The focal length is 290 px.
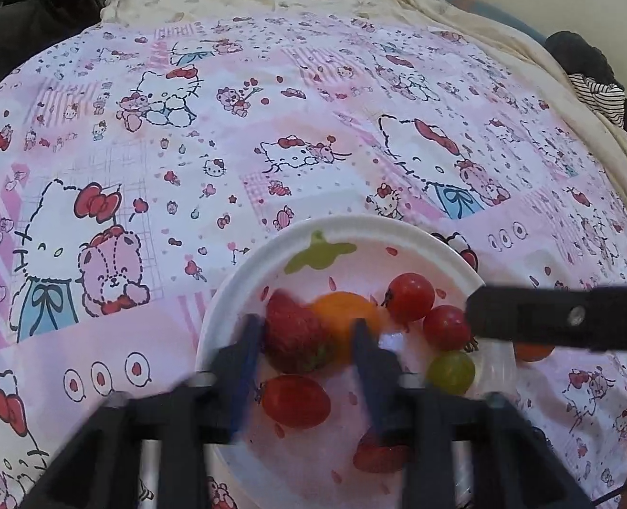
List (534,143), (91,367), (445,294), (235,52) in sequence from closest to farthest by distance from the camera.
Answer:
(91,367) < (445,294) < (235,52) < (534,143)

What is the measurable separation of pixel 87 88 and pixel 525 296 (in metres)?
0.42

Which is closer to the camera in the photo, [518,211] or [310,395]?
[310,395]

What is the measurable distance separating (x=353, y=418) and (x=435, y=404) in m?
0.10

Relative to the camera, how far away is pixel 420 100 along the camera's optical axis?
0.33m

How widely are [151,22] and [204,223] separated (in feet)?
2.12

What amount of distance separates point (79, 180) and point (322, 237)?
0.20 meters

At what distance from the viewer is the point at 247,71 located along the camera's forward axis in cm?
29.6

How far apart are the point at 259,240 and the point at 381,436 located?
0.14 m

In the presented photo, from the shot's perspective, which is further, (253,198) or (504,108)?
(504,108)

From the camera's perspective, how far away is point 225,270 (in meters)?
0.17

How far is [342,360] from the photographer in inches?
5.63

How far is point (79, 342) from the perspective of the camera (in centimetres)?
11.7

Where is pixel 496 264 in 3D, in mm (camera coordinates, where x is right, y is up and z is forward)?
(147, -8, 203)

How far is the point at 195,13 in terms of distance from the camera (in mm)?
493

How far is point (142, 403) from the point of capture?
0.214 ft

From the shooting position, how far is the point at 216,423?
6.2cm

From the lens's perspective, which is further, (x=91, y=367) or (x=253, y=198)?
(x=253, y=198)

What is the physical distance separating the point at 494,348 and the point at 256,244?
177mm

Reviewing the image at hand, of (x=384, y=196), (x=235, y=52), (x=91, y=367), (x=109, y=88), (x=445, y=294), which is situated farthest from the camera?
(x=235, y=52)

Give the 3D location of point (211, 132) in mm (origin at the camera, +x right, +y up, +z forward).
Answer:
(-91, 109, 234)

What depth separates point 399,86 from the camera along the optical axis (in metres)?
0.34

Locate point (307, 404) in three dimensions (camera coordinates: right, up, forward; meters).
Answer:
(-0.002, -0.073, 0.130)
